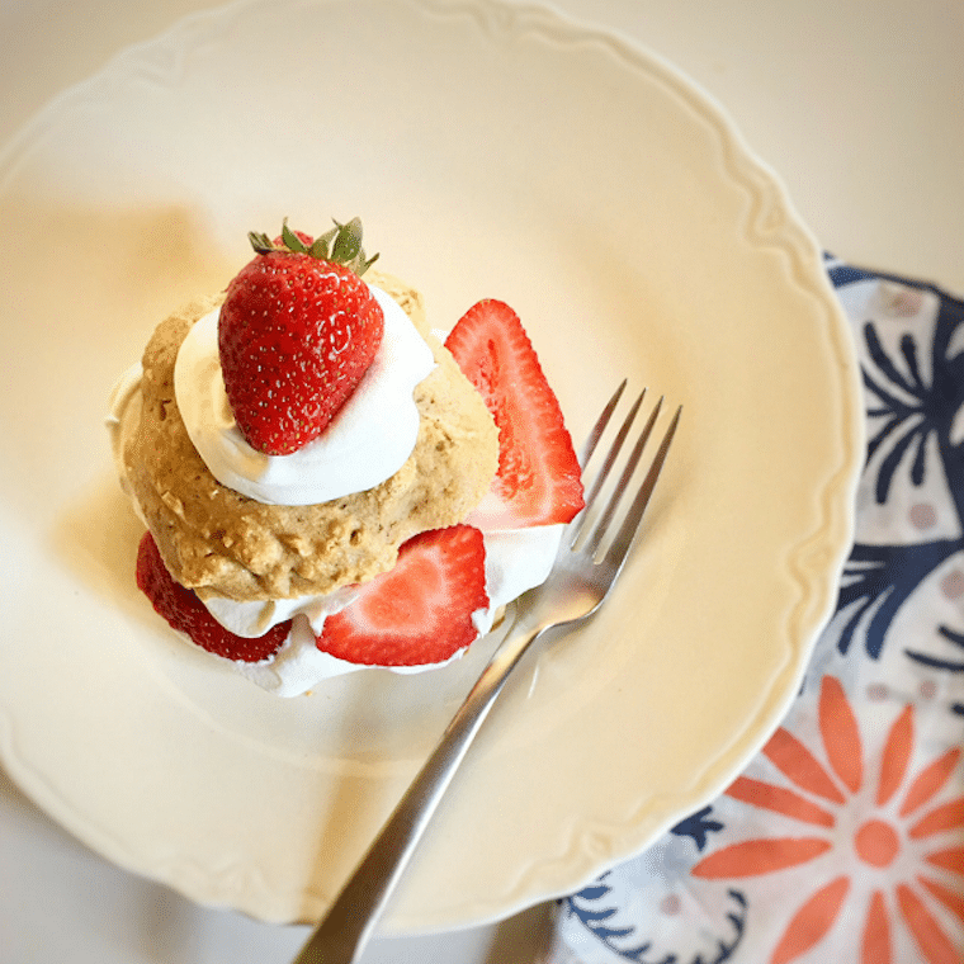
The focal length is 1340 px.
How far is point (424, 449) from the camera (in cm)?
29.8
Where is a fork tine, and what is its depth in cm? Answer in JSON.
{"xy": [641, 499], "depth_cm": 33.5}
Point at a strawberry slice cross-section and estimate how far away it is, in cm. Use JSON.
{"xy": [519, 423], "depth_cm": 33.2}
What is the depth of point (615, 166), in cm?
35.5
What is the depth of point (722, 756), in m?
0.310
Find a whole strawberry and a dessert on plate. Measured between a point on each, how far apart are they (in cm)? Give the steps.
Whole strawberry: at (297, 335), depth ~ 26.5 cm
Dessert on plate: at (336, 467), depth ~ 28.1 cm
Offset in the image plane ~ 2.6 cm
Depth offset = 28.1 - 26.5 = 1.6 cm
Total distance = sqrt(offset in the image plane**2 + depth offset**2) = sqrt(2.6**2 + 1.6**2) = 3.1 cm
